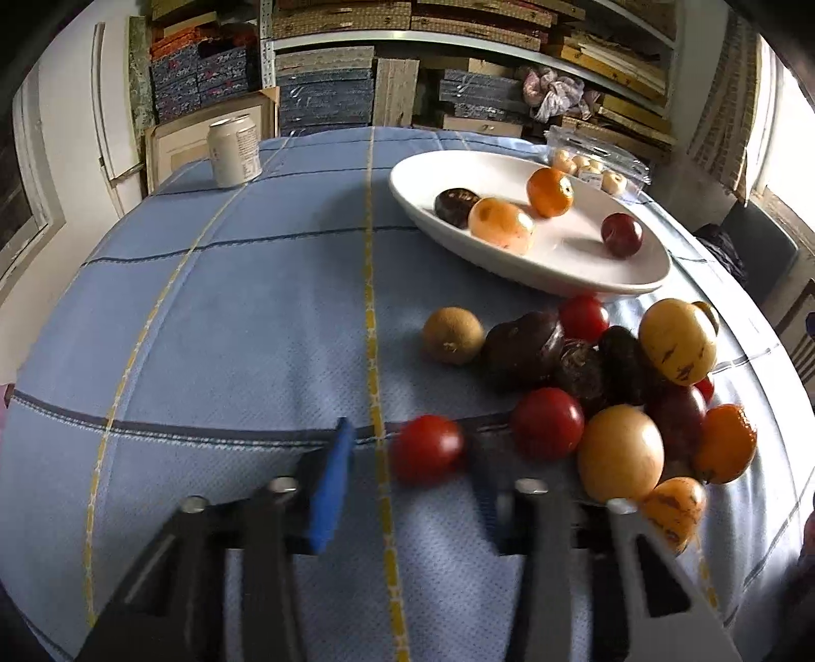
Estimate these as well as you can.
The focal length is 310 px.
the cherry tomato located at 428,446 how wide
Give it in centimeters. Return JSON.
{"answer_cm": 2.6}

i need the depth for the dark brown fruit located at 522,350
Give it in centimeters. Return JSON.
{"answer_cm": 12.7}

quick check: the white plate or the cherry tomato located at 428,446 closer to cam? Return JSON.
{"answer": "cherry tomato"}

